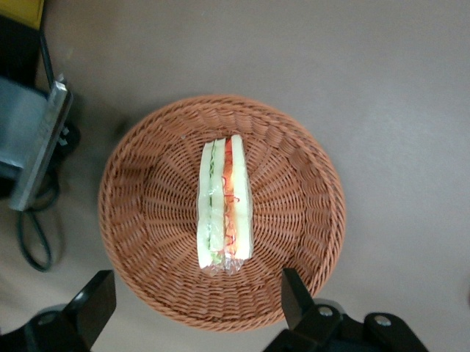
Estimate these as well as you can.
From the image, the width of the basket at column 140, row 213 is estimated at 28.7cm.
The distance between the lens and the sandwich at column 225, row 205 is 27.7cm.
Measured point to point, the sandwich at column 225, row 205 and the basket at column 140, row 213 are 16.1cm apart.
